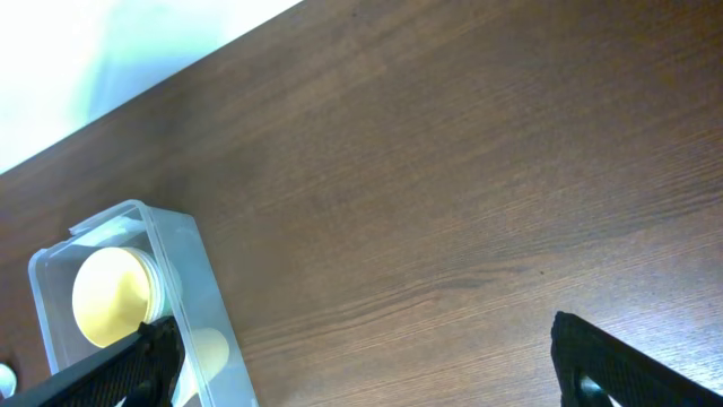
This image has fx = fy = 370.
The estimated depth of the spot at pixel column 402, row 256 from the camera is 42.1 centimetres.
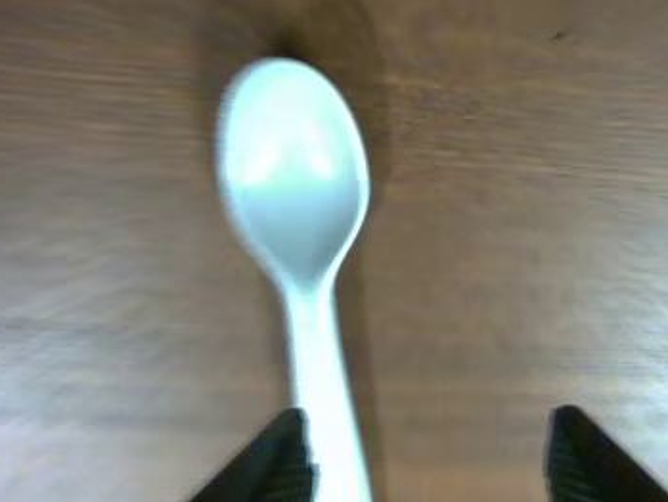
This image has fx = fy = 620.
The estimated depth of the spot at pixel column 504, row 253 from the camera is 16.6 centimetres.
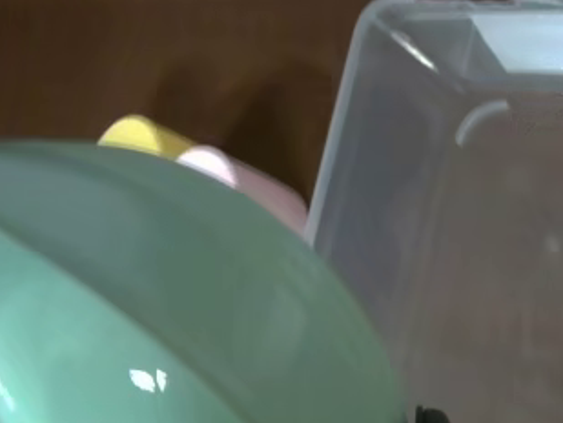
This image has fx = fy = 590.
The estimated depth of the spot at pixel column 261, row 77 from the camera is 47.0 centimetres.
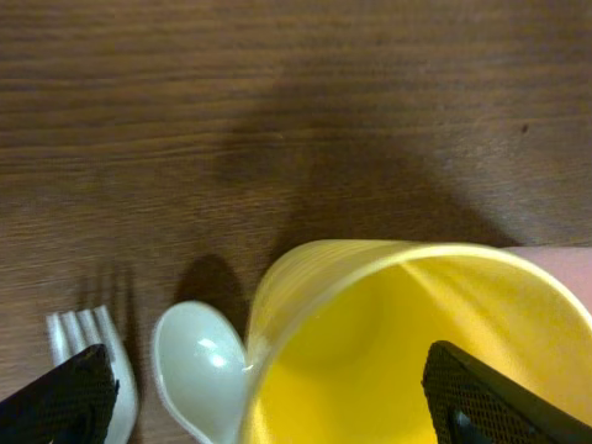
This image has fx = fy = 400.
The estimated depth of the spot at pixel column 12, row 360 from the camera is 14.2 centimetres.
